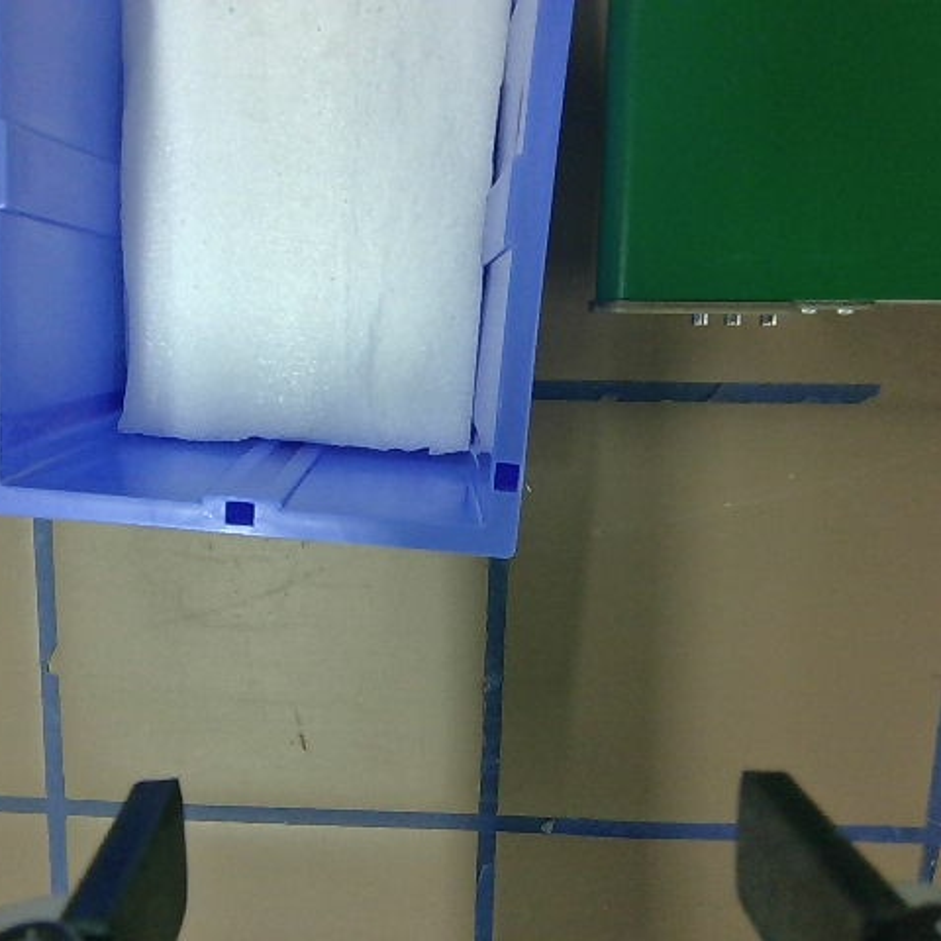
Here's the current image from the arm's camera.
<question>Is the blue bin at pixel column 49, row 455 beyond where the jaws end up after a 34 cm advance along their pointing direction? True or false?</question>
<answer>false</answer>
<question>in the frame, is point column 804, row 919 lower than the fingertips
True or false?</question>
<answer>true</answer>
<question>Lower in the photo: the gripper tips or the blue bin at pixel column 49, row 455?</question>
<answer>the gripper tips</answer>
